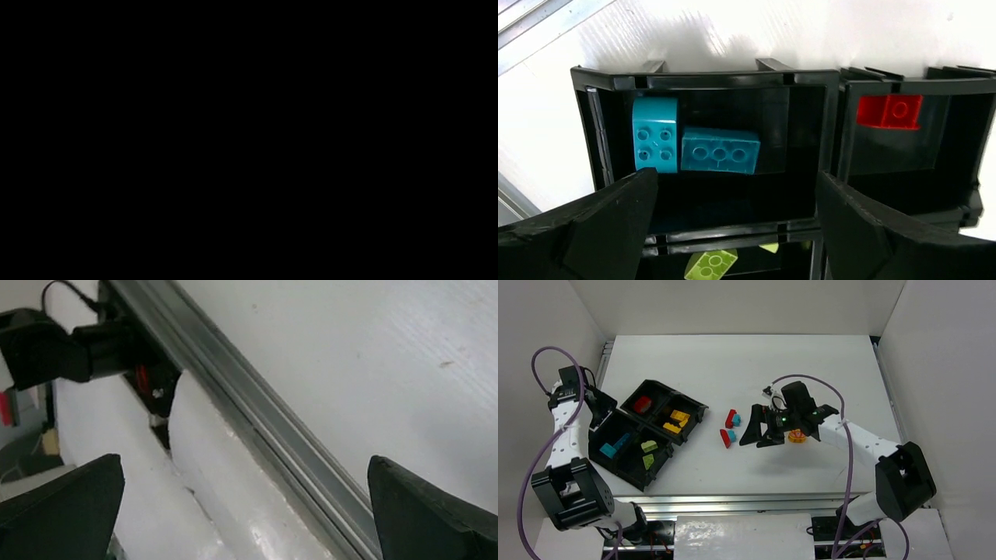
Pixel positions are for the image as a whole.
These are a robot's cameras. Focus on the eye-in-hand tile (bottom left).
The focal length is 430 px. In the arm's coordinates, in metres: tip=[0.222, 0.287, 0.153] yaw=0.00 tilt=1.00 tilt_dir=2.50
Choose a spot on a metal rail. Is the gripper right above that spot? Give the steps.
Metal rail: pixel (262, 425)
Going straight down, the gripper lands at: (450, 393)
Offset right in the image ≈ -0.169 m
Offset up in the image ≈ -0.072 m
Image right, in the arm's axes = (cos(yaw), sin(yaw)) = (cos(0.00), sin(0.00)) = (1.000, 0.000)
Image up, in the arm's axes = (-sin(yaw), cos(yaw)) = (0.000, 1.000)
Move = offset right × image right + offset up × image up = -0.169 × (1.000, 0.000) + (-0.072) × (0.000, 1.000) = (-0.169, -0.072) m
New position = tip + move = (0.222, 0.287) + (-0.169, -0.072) = (0.053, 0.215) m
Length of the move = √((-0.169)² + (-0.072)²) = 0.184 m
Lined up (within 0.02 m)? 0.184 ≥ 0.02, so no
